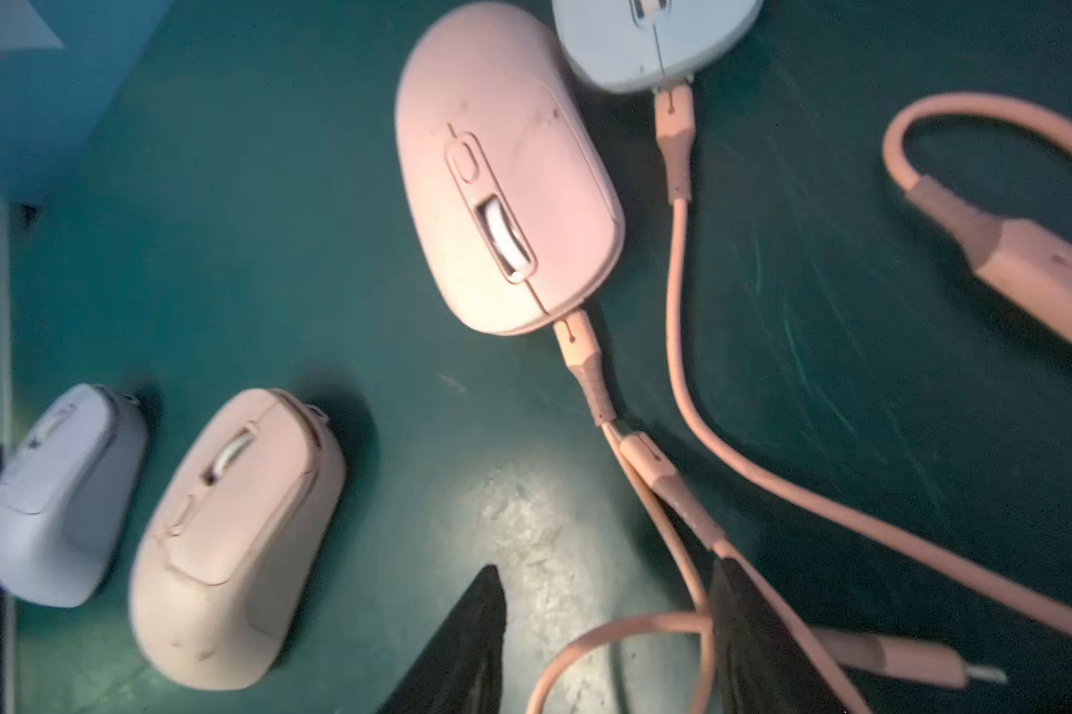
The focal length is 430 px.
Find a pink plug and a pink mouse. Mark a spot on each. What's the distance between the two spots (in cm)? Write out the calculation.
Pink plug: at (675, 132), depth ≈ 12.1 cm
Pink mouse: at (508, 172), depth ≈ 11.3 cm
Difference across the image ≈ 4.7 cm
Depth difference = 12.1 − 11.3 = 0.8 cm
Straight-line distance = √(difference across the image² + depth difference²) = √(4.7² + 0.8²) = 4.8 cm
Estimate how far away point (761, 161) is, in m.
0.118
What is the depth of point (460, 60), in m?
0.117
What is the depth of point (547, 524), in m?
0.129
